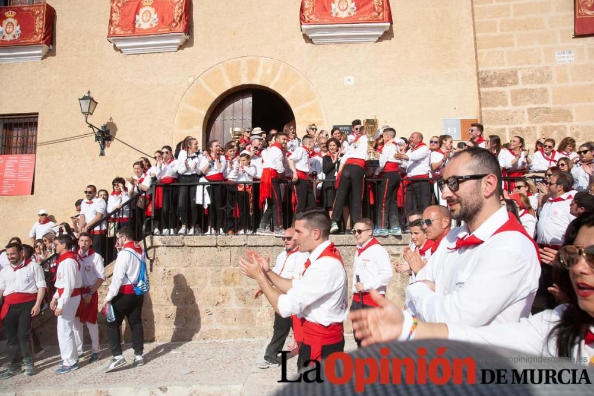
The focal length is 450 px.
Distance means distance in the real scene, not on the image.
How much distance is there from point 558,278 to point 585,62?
32.7 feet

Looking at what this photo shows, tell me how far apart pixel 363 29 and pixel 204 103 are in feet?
13.2

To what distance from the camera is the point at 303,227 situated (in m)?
3.81

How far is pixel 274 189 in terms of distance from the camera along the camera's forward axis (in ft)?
23.7

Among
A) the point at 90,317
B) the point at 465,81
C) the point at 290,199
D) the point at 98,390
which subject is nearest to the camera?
the point at 98,390

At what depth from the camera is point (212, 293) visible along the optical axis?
7.12 metres

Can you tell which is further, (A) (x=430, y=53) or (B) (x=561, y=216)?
(A) (x=430, y=53)

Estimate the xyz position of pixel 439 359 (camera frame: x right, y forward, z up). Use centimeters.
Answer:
(26, 83, -30)

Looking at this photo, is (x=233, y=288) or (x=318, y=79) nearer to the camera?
(x=233, y=288)

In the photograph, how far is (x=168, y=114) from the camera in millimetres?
10469

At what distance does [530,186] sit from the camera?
6.58m

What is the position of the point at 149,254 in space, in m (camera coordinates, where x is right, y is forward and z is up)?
(-2.40, 7.29, -0.93)

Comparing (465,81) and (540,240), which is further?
(465,81)

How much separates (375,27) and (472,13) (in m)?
2.24

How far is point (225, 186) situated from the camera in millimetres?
7691

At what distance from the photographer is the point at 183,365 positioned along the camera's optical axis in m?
5.88

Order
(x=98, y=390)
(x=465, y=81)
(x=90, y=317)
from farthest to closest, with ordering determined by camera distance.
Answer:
(x=465, y=81)
(x=90, y=317)
(x=98, y=390)

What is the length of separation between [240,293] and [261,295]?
14.1 inches

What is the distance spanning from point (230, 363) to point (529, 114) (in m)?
8.15

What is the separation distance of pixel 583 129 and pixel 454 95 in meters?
2.76

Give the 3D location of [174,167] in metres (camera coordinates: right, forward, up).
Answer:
(-2.18, 7.99, 0.54)

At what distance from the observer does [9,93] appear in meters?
10.9

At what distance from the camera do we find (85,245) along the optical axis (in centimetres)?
686
